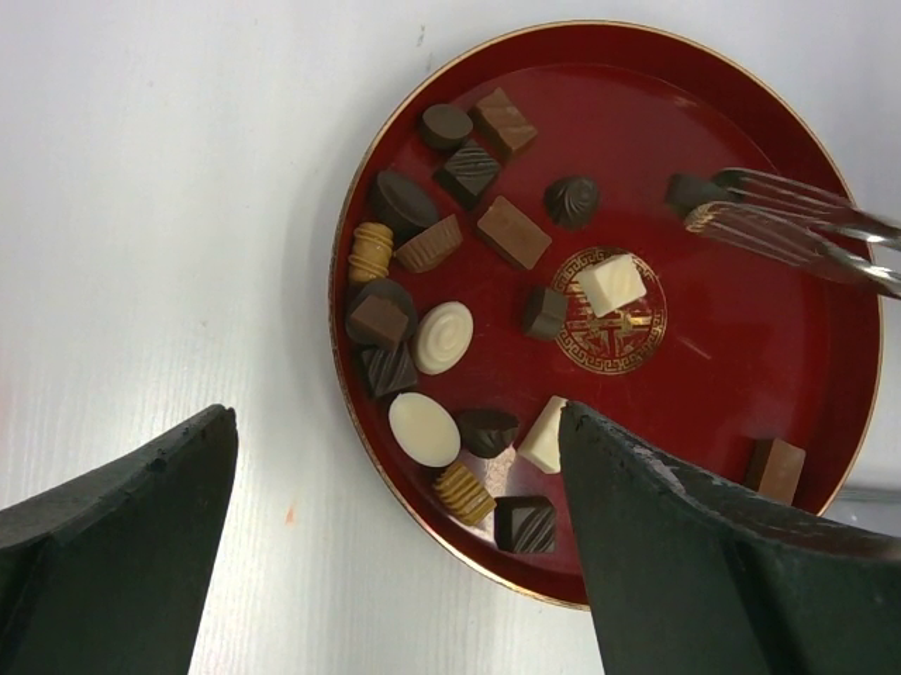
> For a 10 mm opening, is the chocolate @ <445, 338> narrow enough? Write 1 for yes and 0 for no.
0
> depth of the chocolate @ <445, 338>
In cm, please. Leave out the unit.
29.9
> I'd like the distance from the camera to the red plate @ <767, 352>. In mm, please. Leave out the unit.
343
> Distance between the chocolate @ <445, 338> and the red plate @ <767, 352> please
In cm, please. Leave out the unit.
19.1
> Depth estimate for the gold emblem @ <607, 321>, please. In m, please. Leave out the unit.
0.327
